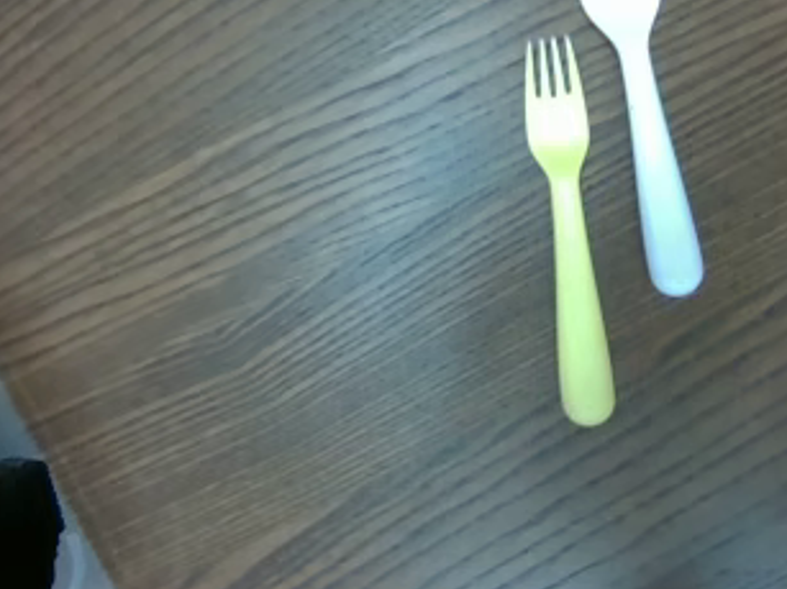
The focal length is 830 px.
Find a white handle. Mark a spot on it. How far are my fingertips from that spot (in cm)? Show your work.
Where the fingertips would meet: pixel (437, 508), depth ≈ 9.5 cm
White handle: pixel (665, 208), depth ≈ 34.2 cm
Forward = object depth - fingertip depth = 34.2 - 9.5 = 24.7 cm
Right of the fingertips ≈ 9.3 cm
Down from the fingertips ≈ -3.3 cm
Straight-line distance = sqrt(forward^2 + right^2 + down^2) = sqrt(24.7^2 + 9.3^2 + (-3.3)^2) = 26.6 cm
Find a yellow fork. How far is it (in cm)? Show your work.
Location: (557, 113)
Edge pixels: (546, 42), (596, 423)
Size in pixels = sqrt((596 - 546)^2 + (423 - 42)^2) = 384 px
True size ≈ 16.3 cm
Depth = focal length * true size / size in pixels = 830 * 16.3 / 384 = 35.2 cm
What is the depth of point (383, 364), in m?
0.361
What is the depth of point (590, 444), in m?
0.354
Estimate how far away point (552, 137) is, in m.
0.349
